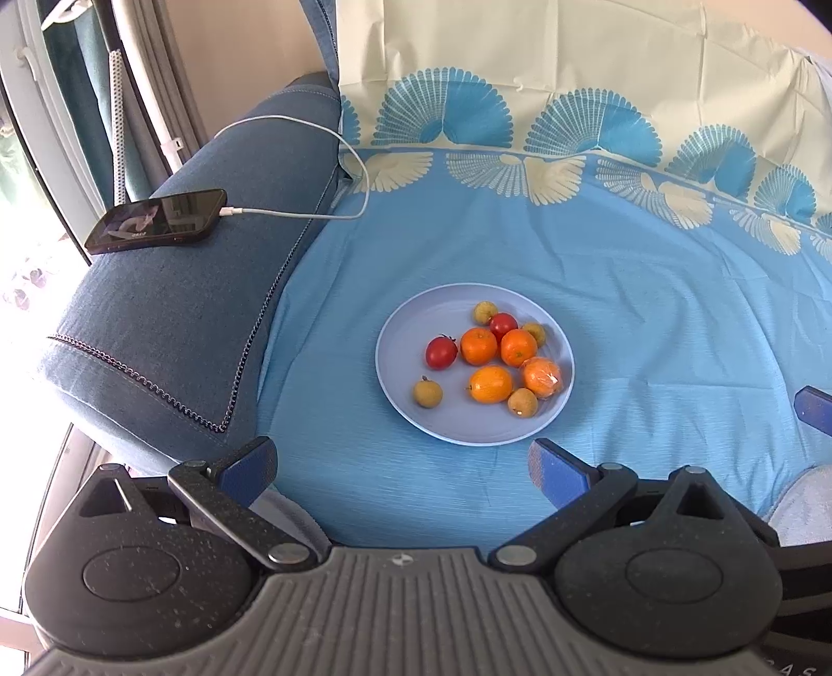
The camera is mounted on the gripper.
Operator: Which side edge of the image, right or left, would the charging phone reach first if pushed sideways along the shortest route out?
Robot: left
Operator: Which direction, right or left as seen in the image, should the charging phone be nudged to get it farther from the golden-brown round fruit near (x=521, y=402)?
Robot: left
